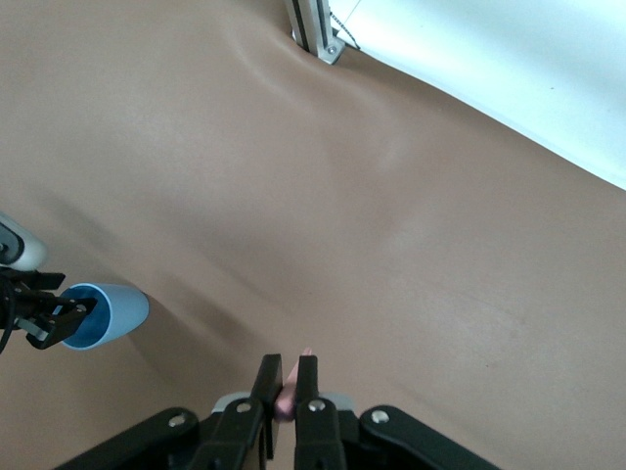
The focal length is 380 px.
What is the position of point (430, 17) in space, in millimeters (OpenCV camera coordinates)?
(161, -307, 525)

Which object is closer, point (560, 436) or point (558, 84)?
point (560, 436)

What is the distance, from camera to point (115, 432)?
21.01 inches

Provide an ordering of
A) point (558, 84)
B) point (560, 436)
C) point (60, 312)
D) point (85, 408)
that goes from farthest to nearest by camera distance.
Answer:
1. point (85, 408)
2. point (558, 84)
3. point (560, 436)
4. point (60, 312)

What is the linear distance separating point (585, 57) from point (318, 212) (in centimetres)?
40.6

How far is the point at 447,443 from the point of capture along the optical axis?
98 mm

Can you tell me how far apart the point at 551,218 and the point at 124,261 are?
23.17 inches

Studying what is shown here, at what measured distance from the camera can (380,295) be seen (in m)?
0.504

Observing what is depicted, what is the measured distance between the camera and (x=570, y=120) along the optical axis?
1.610ft

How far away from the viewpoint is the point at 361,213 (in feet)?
1.688

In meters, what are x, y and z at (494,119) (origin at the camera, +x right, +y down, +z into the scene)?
(0.239, -0.156, 0.503)

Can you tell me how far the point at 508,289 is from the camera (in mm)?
485

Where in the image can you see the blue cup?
[110, 310]

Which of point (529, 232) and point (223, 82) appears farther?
point (223, 82)

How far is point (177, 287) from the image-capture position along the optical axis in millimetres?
537

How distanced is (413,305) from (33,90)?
0.658m

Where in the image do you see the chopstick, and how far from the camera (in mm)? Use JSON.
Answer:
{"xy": [286, 399], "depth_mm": 134}

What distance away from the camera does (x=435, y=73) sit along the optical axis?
517mm

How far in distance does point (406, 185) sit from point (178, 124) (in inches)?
13.38
